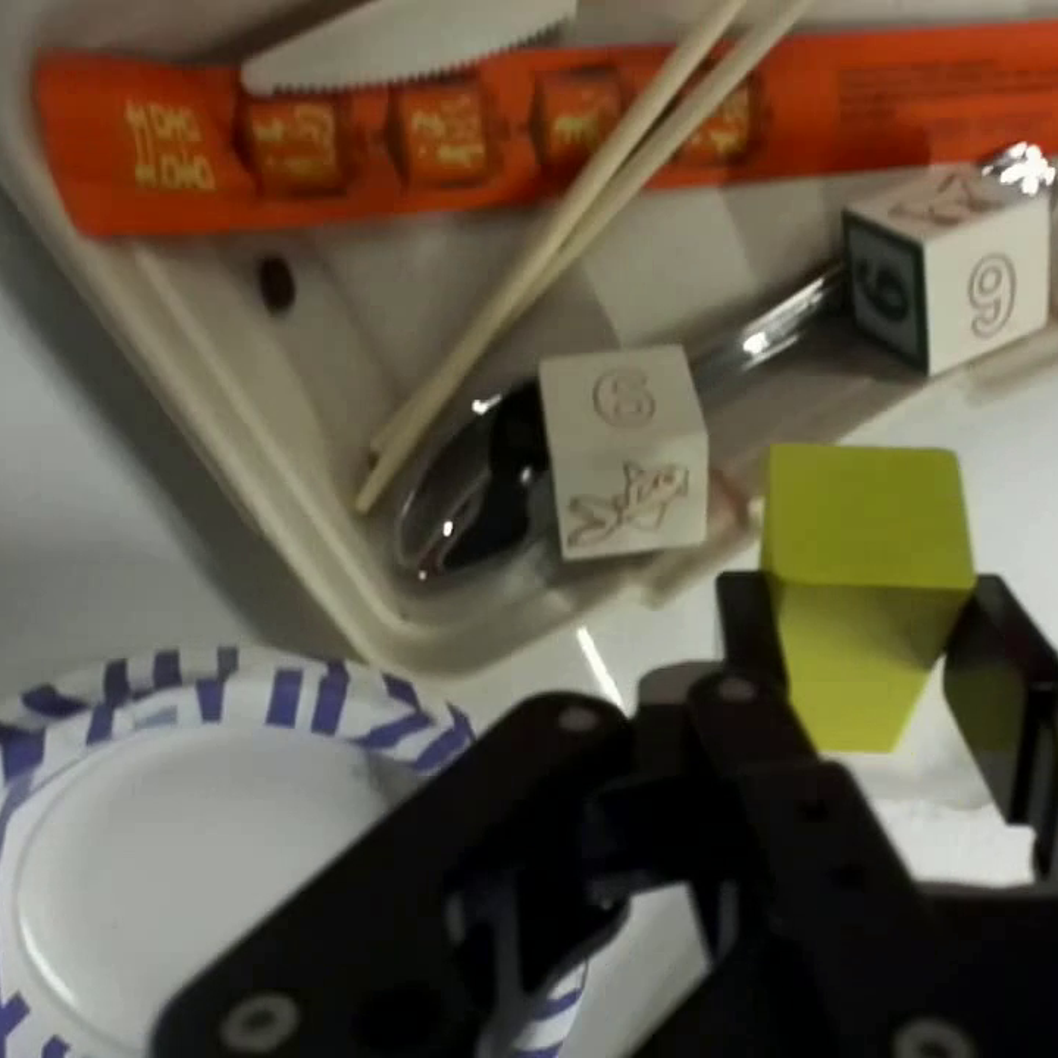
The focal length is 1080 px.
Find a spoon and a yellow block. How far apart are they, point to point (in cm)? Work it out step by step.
Spoon: pixel (472, 519), depth ~ 22.1 cm
Yellow block: pixel (864, 512), depth ~ 16.2 cm
Difference across the image ~ 6.9 cm
Depth difference = 22.1 - 16.2 = 5.9 cm
Straight-line distance = sqrt(difference across the image**2 + depth difference**2) = sqrt(6.9**2 + 5.9**2) = 9.1 cm
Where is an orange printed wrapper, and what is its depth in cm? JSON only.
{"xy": [185, 159], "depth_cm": 18.8}
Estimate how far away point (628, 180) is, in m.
0.213
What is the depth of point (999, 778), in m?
0.144
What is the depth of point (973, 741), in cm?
15.7
